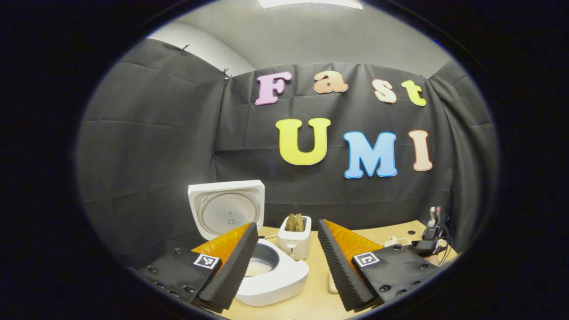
Query: What's the depth of the surface at column 338, row 68 in this frame?
Result: Approximately 0.832 meters
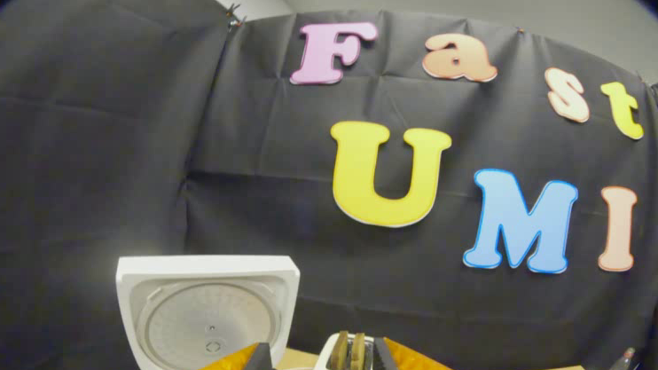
Query: What's the depth of the surface at column 279, row 282 in this frame?
Result: Approximately 0.378 meters
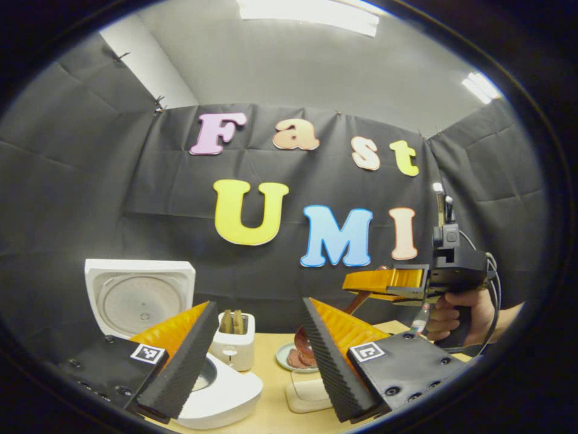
Query: What's the depth of the surface at column 295, row 128 in this frame?
Result: Approximately 1.017 meters
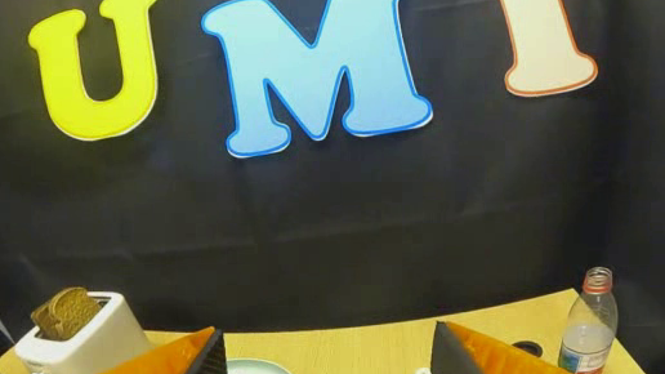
Query: What's the depth of the surface at column 643, row 41 in this frame?
Result: Approximately 0.508 meters
